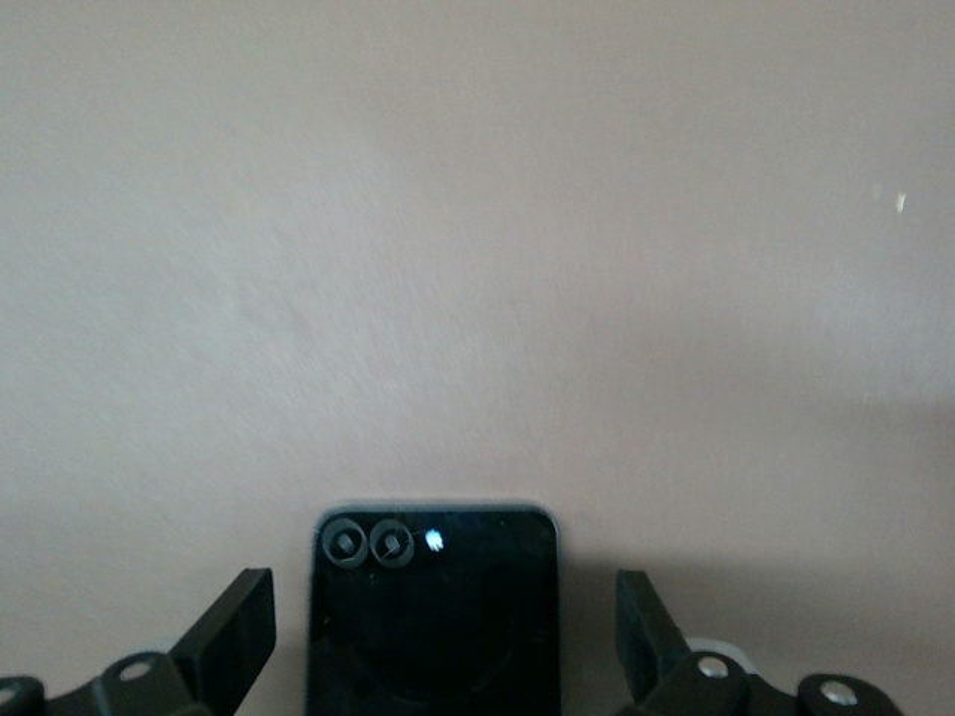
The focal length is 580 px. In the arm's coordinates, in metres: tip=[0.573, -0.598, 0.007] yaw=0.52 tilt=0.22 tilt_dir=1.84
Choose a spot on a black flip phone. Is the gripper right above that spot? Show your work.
Black flip phone: at (434, 612)
Going straight down, the gripper lands at: (446, 577)
Error right in the image ≈ -0.003 m
Error up in the image ≈ -0.010 m
Image right, in the arm's axes = (cos(yaw), sin(yaw)) = (cos(0.52), sin(0.52)) = (0.868, 0.497)
Image up, in the arm's axes = (-sin(yaw), cos(yaw)) = (-0.497, 0.868)
Move = error right × image right + error up × image up = -0.003 × (0.868, 0.497) + (-0.010) × (-0.497, 0.868) = (0.002, -0.010) m
Goal = tip + move = (0.573, -0.598) + (0.002, -0.010) = (0.575, -0.608) m
Distance to move = √(0.002² + (-0.010)²) = 0.010 m
Lined up (within 0.02 m)? 0.010 < 0.02, so yes
